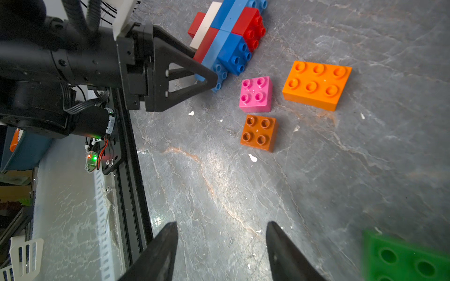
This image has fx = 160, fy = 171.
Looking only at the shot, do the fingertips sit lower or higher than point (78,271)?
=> Higher
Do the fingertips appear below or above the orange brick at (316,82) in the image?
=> Below
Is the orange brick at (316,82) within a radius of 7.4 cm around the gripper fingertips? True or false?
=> False
